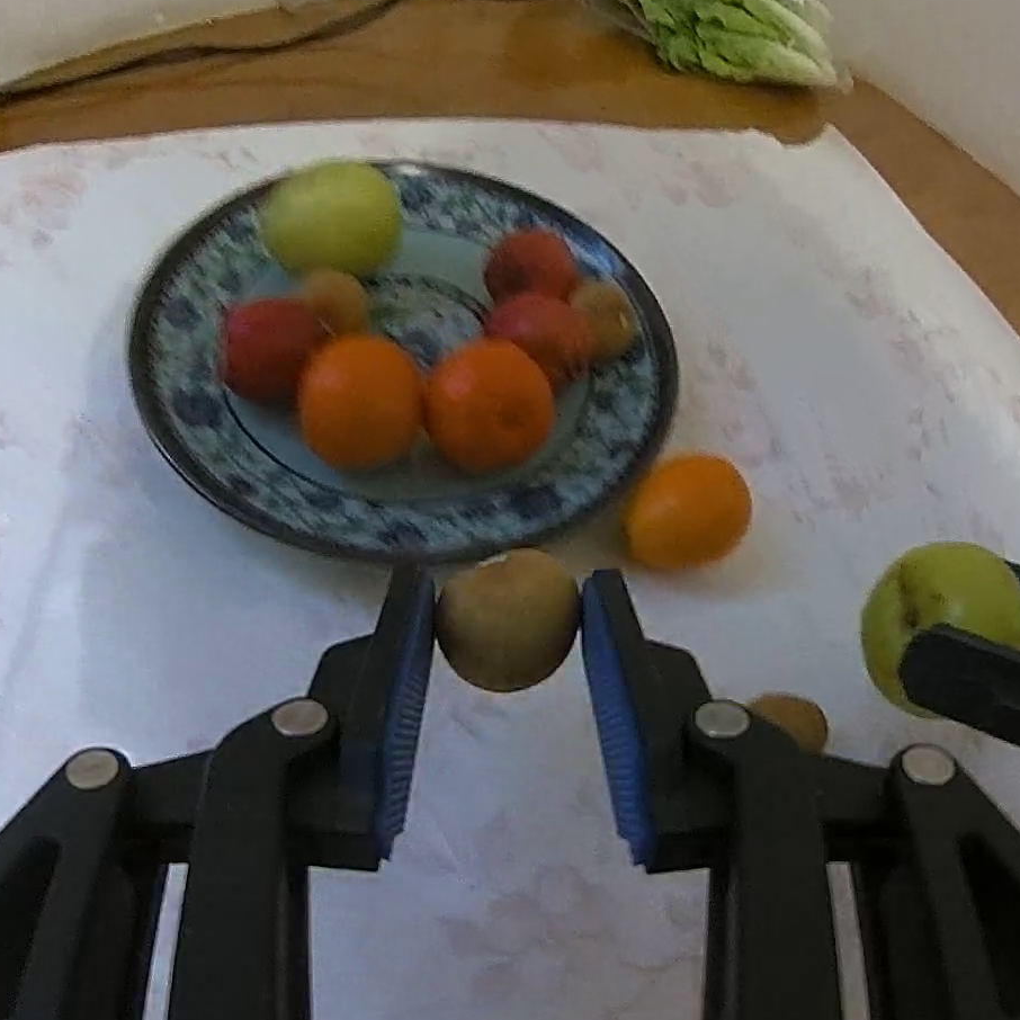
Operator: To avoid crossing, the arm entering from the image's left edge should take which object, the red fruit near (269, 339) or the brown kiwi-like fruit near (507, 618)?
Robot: The red fruit
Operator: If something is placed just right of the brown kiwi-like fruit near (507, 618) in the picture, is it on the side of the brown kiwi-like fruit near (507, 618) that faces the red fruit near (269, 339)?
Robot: No
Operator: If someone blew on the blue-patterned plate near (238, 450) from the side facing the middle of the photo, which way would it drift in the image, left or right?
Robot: Left
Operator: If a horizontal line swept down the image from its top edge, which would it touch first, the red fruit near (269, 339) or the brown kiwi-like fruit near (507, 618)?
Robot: The red fruit
